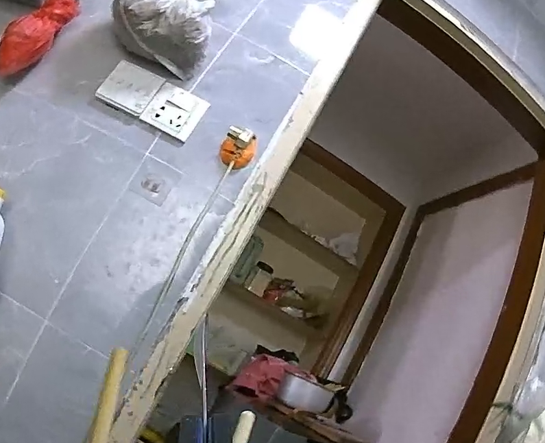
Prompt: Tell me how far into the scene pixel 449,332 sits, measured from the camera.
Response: Approx. 5 ft.

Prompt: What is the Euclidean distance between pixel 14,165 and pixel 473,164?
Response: Approx. 6 ft.

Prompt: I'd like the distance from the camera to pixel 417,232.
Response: Approx. 7 ft.

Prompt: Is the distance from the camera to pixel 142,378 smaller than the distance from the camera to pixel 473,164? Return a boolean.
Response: True

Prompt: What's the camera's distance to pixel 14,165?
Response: Approx. 2 ft.

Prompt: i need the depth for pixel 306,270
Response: Approx. 7 ft.

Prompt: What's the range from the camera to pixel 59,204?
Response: Approx. 2 ft.

